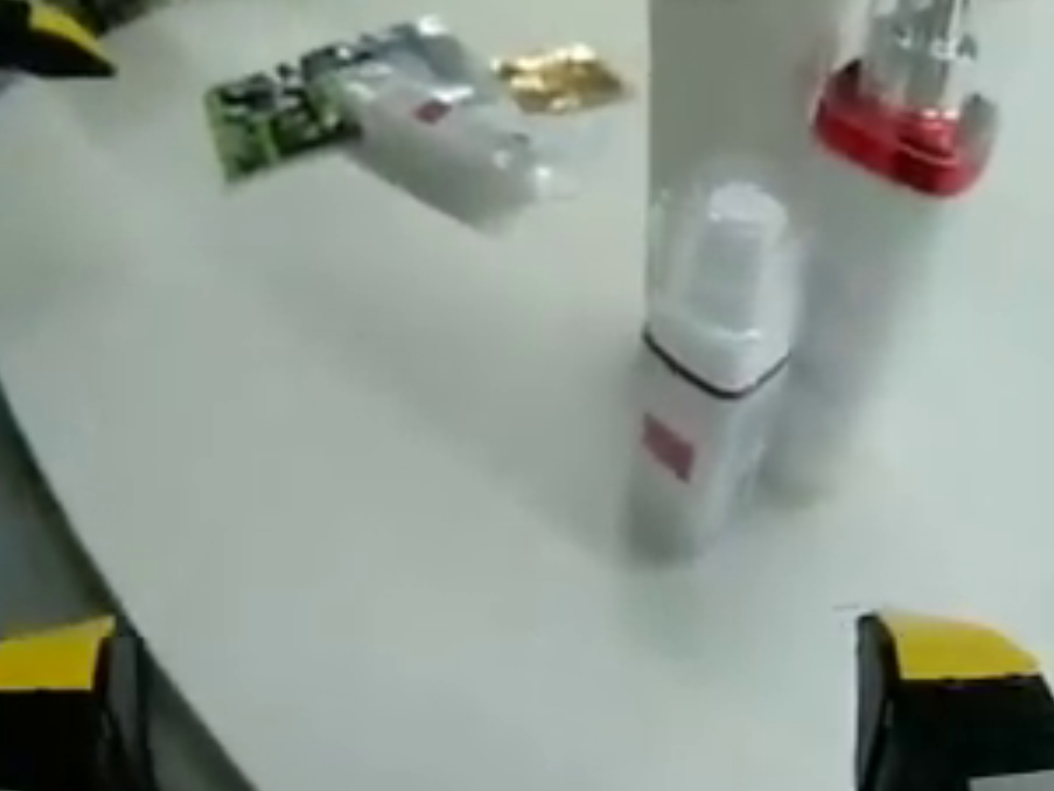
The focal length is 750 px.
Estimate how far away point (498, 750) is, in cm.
17.3
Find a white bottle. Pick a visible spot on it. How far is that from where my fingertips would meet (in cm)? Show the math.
Where the fingertips would meet: at (555, 608), depth: about 12.8 cm
White bottle: at (730, 264), depth: about 13.7 cm
Forward = object depth - fingertip depth = 13.7 - 12.8 = 0.9 cm
Right of the fingertips: about 3.4 cm
Down from the fingertips: about -6.3 cm
Distance = sqrt(forward^2 + right^2 + down^2) = sqrt(0.9^2 + 3.4^2 + (-6.3)^2) = 7.2 cm
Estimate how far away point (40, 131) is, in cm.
44.8
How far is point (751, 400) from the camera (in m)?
0.15
